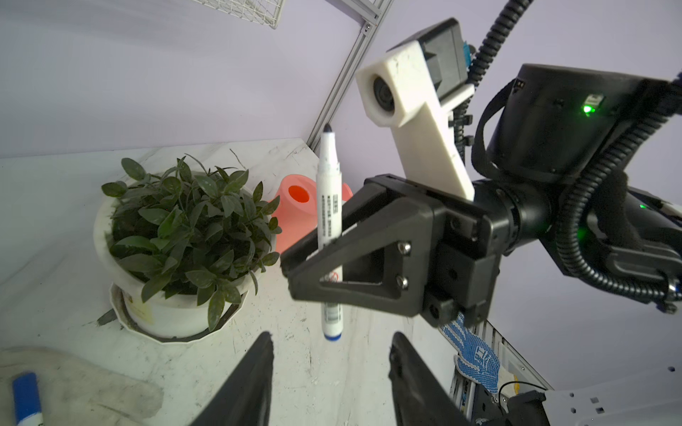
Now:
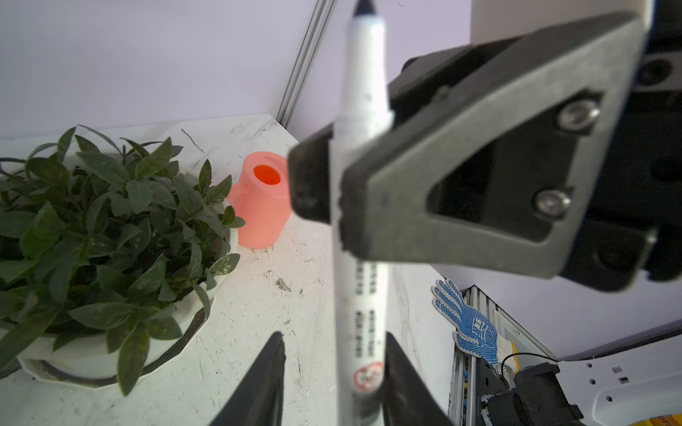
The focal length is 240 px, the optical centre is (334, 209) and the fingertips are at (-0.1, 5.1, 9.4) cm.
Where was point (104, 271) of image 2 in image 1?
[198, 252]
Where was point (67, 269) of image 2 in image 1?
[181, 247]
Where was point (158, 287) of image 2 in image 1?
[228, 268]
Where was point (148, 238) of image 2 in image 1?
[221, 234]
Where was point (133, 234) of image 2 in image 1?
[217, 230]
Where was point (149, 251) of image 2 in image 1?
[218, 243]
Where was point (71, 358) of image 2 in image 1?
[170, 307]
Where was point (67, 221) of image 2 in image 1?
[183, 217]
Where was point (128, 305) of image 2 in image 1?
[213, 275]
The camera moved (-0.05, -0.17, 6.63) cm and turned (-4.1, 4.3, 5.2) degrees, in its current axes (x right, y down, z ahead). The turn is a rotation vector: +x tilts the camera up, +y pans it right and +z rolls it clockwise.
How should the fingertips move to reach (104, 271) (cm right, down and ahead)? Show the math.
Match in image 1: (198, 252)
Lens distortion: small
With the camera's turn undone = (198, 252) rotated by (4.1, -4.3, -5.2) degrees = (179, 249)
Shift in x = 179 − 104 = 75 px
Pixels from centre = 179 − 334 = -155 px
Depth = (focal length × move right − pixels from centre × move ahead) / shift = (240 × (-0.05) − (-155) × 6.63) / 75 = (-12 − (-1027.65)) / 75 = 1015.65 / 75 = 13.5 cm
Right of the camera ≈ -12.9 cm
Down from the camera ≈ 3.3 cm
From the fingertips = (right, down, depth) − fingertips = (-12.9, 3.3, 13.5) − (-0.1, 5.1, 9.4) = (-12.8, -1.8, 4.1) cm
If I closed now, would that point be between the fingertips? no
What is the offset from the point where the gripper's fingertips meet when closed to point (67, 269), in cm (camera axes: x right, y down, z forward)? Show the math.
Match in image 1: (181, 247)
Lens distortion: small
With the camera's turn undone = (181, 247) rotated by (4.1, -4.3, -5.2) degrees = (160, 246)
Shift in x = 160 − 67 = 93 px
Pixels from centre = 160 − 334 = -174 px
Depth = (focal length × move right − pixels from centre × move ahead) / shift = (240 × (-0.05) − (-174) × 6.63) / 93 = (-12 − (-1153.62)) / 93 = 1141.62 / 93 = 12.3 cm
Right of the camera ≈ -13.7 cm
Down from the camera ≈ 2.9 cm
From the fingertips = (right, down, depth) − fingertips = (-13.7, 2.9, 12.3) − (-0.1, 5.1, 9.4) = (-13.6, -2.2, 2.9) cm
If I closed now, would that point be between the fingertips? no
